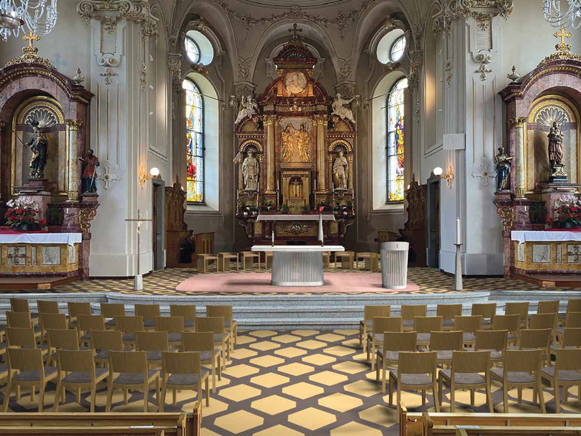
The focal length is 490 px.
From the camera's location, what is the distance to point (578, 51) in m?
12.2

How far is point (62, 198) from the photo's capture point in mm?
11789

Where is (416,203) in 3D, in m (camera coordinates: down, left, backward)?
(-0.45, -3.98, -15.37)

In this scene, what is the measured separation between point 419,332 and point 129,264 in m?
8.40

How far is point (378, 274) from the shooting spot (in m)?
12.3

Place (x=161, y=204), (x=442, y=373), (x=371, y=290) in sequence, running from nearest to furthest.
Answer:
(x=442, y=373)
(x=371, y=290)
(x=161, y=204)

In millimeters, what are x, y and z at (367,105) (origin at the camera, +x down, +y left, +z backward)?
(-4455, -3038, -19359)

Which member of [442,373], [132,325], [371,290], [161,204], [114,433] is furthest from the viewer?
[161,204]

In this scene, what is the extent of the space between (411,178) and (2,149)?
12.2 metres

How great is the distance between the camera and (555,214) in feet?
36.8

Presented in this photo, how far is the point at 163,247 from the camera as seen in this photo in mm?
14383

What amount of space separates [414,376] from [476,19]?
1029 cm

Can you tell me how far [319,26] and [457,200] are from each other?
413 inches

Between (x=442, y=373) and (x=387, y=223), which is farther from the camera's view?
(x=387, y=223)

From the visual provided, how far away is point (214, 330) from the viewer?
5.52 meters

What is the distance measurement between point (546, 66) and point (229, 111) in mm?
11696

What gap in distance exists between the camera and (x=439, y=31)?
1321 centimetres

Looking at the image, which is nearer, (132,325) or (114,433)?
(114,433)

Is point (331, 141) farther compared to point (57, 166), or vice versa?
point (331, 141)

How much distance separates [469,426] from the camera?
2201 mm

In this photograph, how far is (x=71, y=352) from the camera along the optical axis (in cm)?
410

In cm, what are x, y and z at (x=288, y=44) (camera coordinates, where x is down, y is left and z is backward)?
(-654, 6, -1841)

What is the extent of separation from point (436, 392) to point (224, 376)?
2397mm
